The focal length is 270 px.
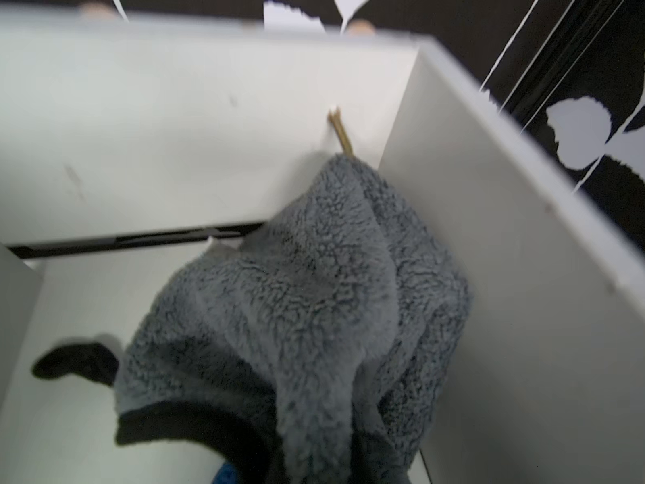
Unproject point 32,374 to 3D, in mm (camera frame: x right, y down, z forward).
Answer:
(-133, 57, 120)

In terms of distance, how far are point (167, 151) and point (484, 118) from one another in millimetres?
115

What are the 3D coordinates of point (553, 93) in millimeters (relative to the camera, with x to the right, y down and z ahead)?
(306, -183, 370)

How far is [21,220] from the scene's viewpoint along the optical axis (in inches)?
4.60

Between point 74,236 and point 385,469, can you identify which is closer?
point 385,469

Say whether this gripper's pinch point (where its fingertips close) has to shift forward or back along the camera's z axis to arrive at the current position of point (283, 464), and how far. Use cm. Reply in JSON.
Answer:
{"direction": "back", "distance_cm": 3.4}

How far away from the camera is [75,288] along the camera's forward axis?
143 millimetres

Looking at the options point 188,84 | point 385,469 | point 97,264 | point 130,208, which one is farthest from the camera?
point 97,264

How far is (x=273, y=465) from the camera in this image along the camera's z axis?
0.200ft

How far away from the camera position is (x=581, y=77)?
34.1cm

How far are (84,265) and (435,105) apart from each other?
0.191 m

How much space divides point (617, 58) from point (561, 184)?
39.0cm

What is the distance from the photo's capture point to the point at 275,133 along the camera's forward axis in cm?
11.6

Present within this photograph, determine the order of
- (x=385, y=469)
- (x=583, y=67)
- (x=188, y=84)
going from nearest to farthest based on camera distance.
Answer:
1. (x=385, y=469)
2. (x=188, y=84)
3. (x=583, y=67)

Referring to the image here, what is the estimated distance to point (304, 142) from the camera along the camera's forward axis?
123 mm

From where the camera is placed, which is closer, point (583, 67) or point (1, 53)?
point (1, 53)

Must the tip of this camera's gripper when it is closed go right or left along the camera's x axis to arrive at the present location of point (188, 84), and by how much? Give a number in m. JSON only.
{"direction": "left", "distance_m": 0.050}

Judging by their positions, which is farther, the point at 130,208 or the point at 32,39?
the point at 130,208

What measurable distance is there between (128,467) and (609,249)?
17.5cm

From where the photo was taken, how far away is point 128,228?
0.135m

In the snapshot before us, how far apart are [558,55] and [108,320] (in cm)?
51.9

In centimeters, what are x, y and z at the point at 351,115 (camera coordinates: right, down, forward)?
(1.2, -5.1, 12.0)

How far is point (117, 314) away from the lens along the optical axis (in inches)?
5.47

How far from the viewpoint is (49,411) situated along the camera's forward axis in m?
0.115

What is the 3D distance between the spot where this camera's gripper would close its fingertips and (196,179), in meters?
0.104

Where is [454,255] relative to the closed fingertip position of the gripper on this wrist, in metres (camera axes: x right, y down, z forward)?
(0.045, -0.049, 0.007)
